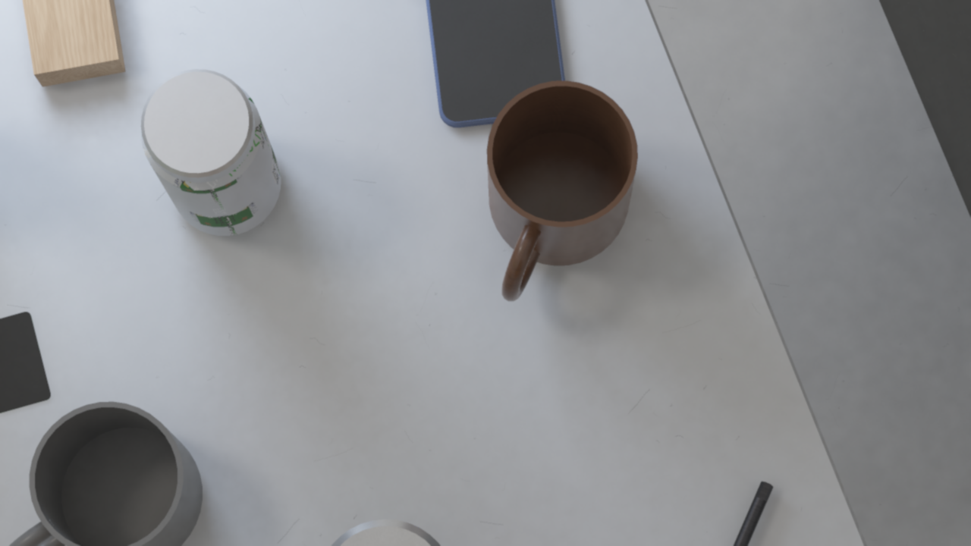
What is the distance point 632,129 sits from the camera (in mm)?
1341

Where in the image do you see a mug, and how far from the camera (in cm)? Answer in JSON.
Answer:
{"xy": [558, 177], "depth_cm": 143.8}

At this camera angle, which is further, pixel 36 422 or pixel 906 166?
pixel 906 166

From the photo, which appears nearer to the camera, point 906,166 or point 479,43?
point 479,43

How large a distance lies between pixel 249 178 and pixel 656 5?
106.6cm

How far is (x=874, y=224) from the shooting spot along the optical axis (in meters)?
2.30

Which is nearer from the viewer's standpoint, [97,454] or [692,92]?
[97,454]

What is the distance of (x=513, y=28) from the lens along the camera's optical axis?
4.763ft

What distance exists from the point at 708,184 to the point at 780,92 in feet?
2.97

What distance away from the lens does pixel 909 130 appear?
2.32m

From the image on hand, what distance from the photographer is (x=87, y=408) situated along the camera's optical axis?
133.3cm

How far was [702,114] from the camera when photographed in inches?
91.45

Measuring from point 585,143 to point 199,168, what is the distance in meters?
0.25

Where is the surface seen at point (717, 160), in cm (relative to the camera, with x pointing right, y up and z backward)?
(21.8, 10.6, -231.4)

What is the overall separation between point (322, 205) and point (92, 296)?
0.14 meters

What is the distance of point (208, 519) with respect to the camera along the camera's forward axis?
1.40m

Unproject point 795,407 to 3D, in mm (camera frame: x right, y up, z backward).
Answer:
(178, -77, -1413)

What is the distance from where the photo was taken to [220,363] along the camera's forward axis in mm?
1422
